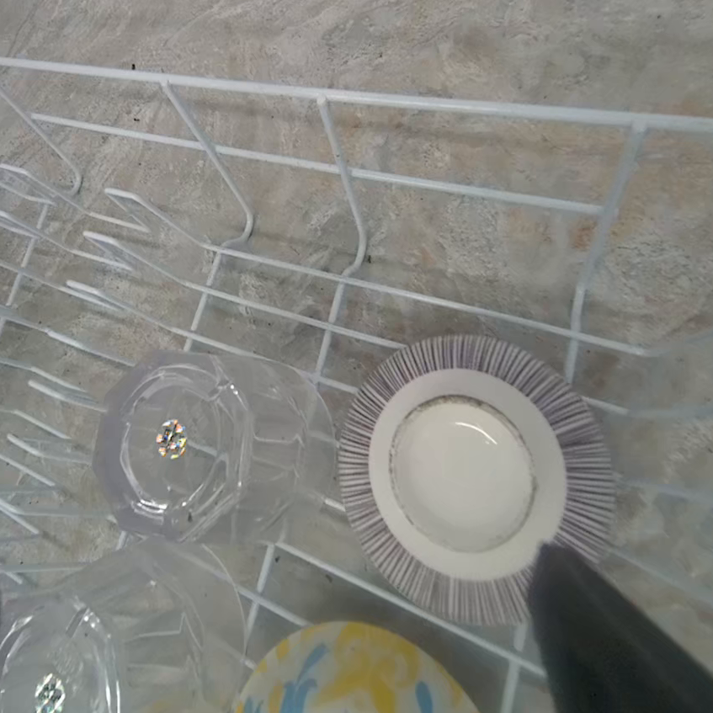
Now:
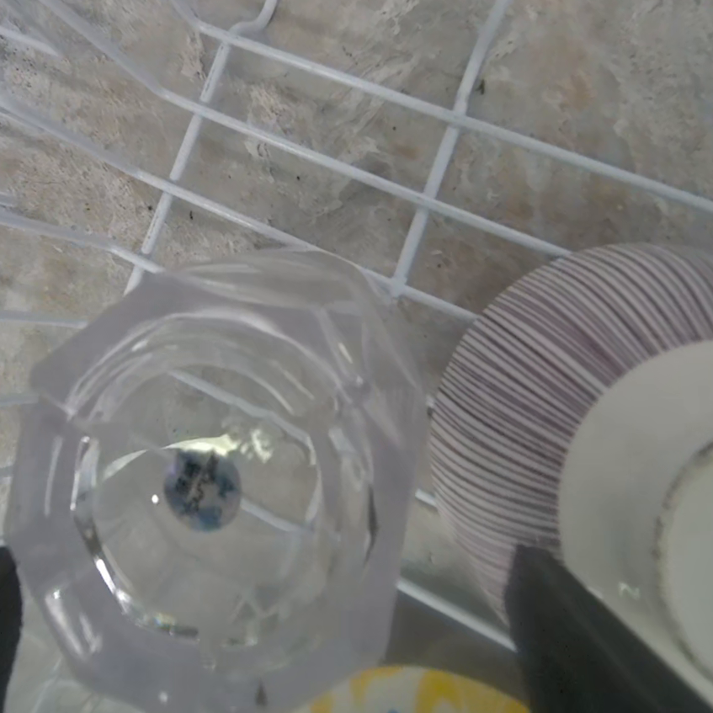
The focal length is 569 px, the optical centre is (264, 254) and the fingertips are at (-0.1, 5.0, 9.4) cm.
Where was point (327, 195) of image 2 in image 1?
[286, 333]
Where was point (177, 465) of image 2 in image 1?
[161, 432]
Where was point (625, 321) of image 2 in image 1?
[400, 371]
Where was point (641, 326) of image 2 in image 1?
[406, 371]
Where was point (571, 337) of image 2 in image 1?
[381, 385]
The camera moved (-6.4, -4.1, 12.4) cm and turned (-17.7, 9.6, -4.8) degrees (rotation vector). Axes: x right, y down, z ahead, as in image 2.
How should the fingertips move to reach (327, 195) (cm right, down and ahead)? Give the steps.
In image 1: (286, 333)
Lens distortion: small
Corrected for the turn = (286, 333) rotated by (17.7, -9.6, 4.8) degrees = (190, 153)
Shift in x = 190 - 327 = -137 px
Pixels from centre = 190 - 264 = -74 px
Depth = (focal length * move right - pixels from centre * move ahead) / shift = (569 * (-6.4) - (-74) * 12.4) / (-137) = (-3641.6 - (-917.6)) / (-137) = -2724 / (-137) = 19.9 cm
Right of the camera ~ 2.2 cm
Down from the camera ~ -1.9 cm
From the fingertips = (right, down, depth) - fingertips = (2.2, -1.9, 19.9) - (-0.1, 5.0, 9.4) = (2.3, -6.9, 10.5) cm
Between the fingers? no
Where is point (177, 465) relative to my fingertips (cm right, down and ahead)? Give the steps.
In image 1: (161, 432)
Lens distortion: small
Corrected for the turn = (161, 432) rotated by (17.7, -9.6, 4.8) degrees = (58, 241)
Shift in y = 241 - 465 = -224 px
Pixels from centre = 241 - 254 = -13 px
Depth = (focal length * move down - pixels from centre * move ahead) / shift = (569 * (-4.1) - (-13) * 12.4) / (-224) = (-2332.9 - (-161.2)) / (-224) = -2171.7 / (-224) = 9.7 cm
Right of the camera ~ -1.5 cm
Down from the camera ~ 3.4 cm
From the fingertips = (right, down, depth) - fingertips = (-1.5, 3.4, 9.7) - (-0.1, 5.0, 9.4) = (-1.4, -1.6, 0.3) cm
Between the fingers? maybe
